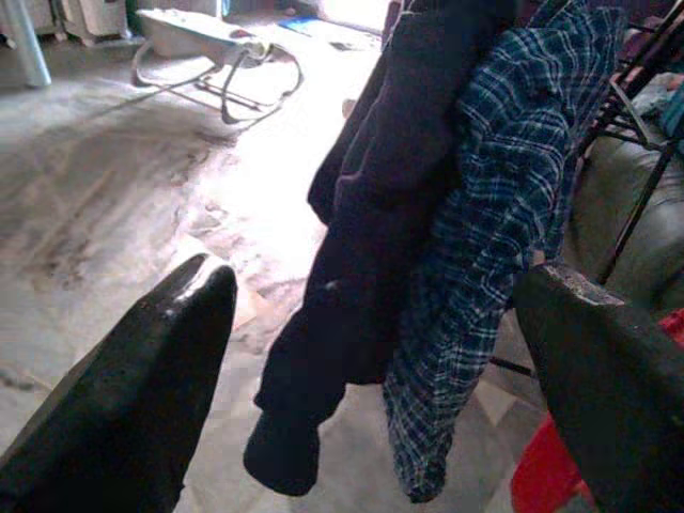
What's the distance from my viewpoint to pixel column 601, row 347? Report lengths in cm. Estimated at 7.1 centimeters.
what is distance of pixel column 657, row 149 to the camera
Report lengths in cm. Pixel column 657, row 149 sits about 83.9 centimeters away.
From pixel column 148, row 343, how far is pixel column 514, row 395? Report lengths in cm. Estimated: 106.2 centimeters.
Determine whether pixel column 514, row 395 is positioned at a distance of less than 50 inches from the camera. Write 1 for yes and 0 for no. 1
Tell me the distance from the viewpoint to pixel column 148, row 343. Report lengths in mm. 65 millimeters, roughly.
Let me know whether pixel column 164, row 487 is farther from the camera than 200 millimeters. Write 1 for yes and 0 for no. 0
